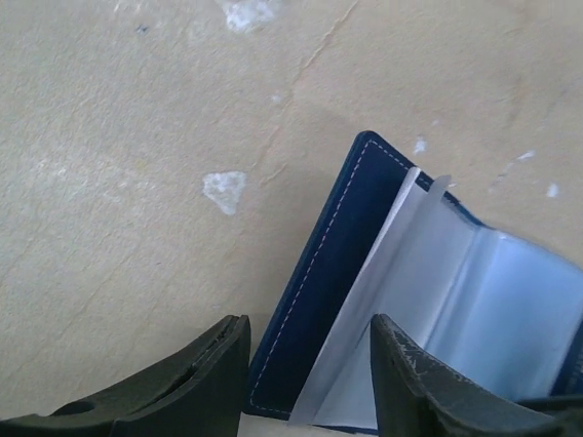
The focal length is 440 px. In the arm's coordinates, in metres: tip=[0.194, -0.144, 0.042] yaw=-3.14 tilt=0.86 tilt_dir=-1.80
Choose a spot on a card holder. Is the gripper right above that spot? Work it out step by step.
Card holder: at (375, 169)
Going straight down, the gripper lands at: (298, 317)
Offset right in the image ≈ 0.028 m
Offset up in the image ≈ 0.055 m
Image right, in the arm's axes = (cos(yaw), sin(yaw)) = (cos(-3.14), sin(-3.14)) = (-1.000, -0.002)
Image up, in the arm's axes = (-sin(yaw), cos(yaw)) = (0.002, -1.000)
Move = offset right × image right + offset up × image up = 0.028 × (-1.000, -0.002) + 0.055 × (0.002, -1.000) = (-0.028, -0.055) m
New position = tip + move = (0.194, -0.144) + (-0.028, -0.055) = (0.166, -0.199) m
Length of the move = √((-0.028)² + (-0.055)²) = 0.062 m
Lined up (within 0.02 m)? 0.062 ≥ 0.02, so no
